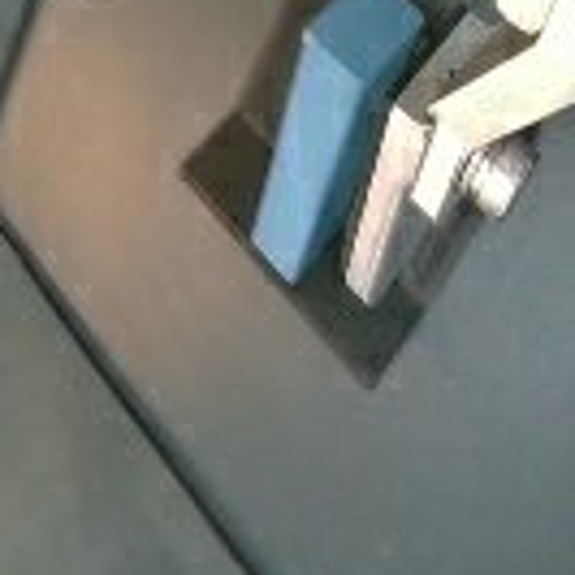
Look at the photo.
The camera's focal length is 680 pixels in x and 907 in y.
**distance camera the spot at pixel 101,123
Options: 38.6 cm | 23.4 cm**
38.6 cm

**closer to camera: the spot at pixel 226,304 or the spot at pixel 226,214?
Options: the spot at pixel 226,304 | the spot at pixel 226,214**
the spot at pixel 226,214

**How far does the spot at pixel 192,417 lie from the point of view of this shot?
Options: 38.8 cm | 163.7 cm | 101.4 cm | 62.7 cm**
38.8 cm

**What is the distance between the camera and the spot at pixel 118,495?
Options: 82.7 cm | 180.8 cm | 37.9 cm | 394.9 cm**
37.9 cm

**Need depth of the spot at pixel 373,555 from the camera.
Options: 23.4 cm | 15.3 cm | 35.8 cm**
35.8 cm

